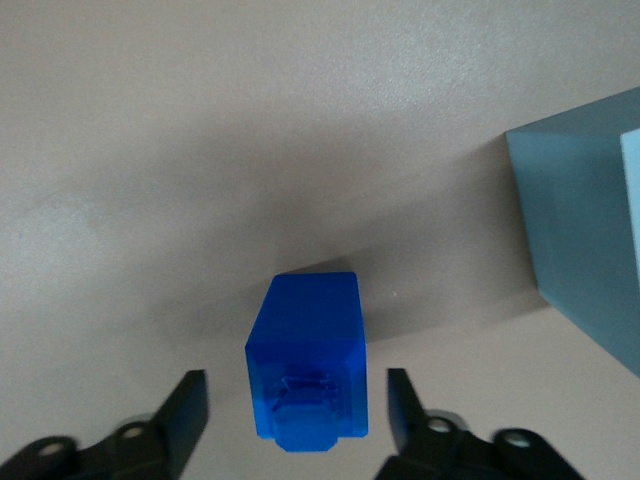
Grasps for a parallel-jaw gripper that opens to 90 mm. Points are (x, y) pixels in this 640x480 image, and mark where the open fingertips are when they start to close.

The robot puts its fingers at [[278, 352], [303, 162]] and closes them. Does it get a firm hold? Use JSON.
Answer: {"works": false, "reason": "finger_hits_object"}

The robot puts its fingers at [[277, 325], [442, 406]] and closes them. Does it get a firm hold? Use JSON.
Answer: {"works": false, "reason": "finger_hits_object"}

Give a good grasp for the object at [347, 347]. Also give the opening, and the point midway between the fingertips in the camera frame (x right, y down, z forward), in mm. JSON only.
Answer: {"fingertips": [[232, 367], [390, 367]], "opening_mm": 68, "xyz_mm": [-6, 54, 164]}

